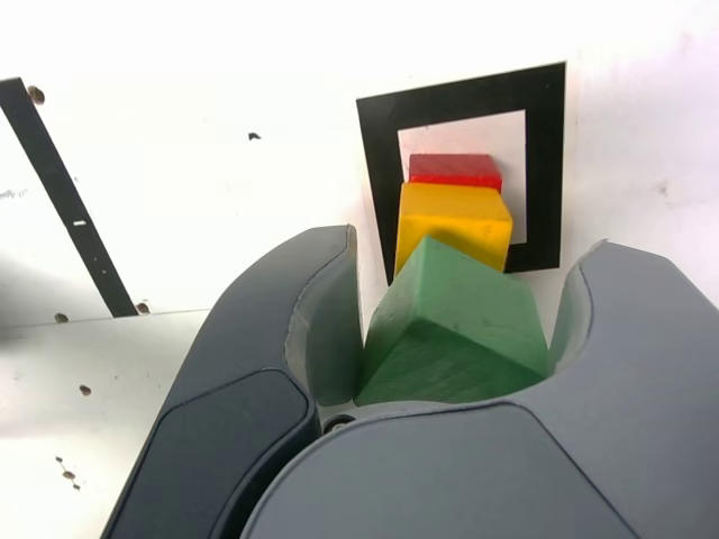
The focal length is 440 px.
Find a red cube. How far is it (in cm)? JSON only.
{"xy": [455, 168], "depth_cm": 19.8}
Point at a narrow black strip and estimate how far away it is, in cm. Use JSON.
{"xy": [66, 202], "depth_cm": 25.9}
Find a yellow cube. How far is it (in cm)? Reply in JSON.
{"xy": [455, 225], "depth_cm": 15.8}
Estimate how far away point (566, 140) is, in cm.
21.4
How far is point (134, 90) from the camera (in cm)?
22.4
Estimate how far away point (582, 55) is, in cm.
19.6
